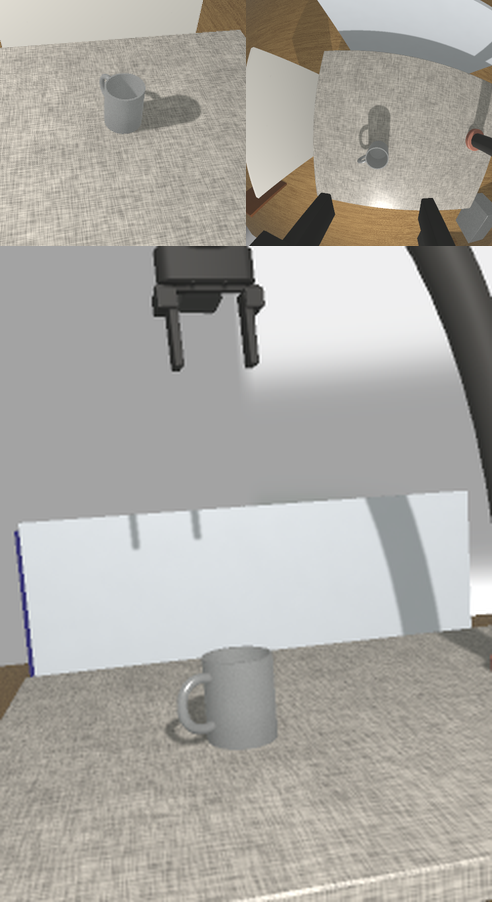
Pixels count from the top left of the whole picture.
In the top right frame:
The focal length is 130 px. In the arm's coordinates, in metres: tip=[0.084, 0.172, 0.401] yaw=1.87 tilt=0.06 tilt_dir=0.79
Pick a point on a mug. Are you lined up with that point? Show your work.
Mug: at (376, 155)
Going straight down, the gripper lands at: (383, 131)
Offset right in the picture ≈ -0.028 m
Offset up in the picture ≈ -0.087 m
Picture right, in the arm's axes = (cos(yaw), sin(yaw)) = (cos(1.87), sin(1.87)) = (-0.295, 0.956)
Picture up, in the arm's axes = (-sin(yaw), cos(yaw)) = (-0.956, -0.295)
Move = offset right · picture right + offset up · picture up = -0.028 · (-0.295, 0.956) + (-0.087) · (-0.956, -0.295) = (0.091, -0.001) m
Goal = tip + move = (0.084, 0.172) + (0.091, -0.001) = (0.175, 0.171) m
Distance to move = √(0.091² + (-0.001)²) = 0.091 m
Lined up (within 0.02 m)? 0.091 ≥ 0.02, so no
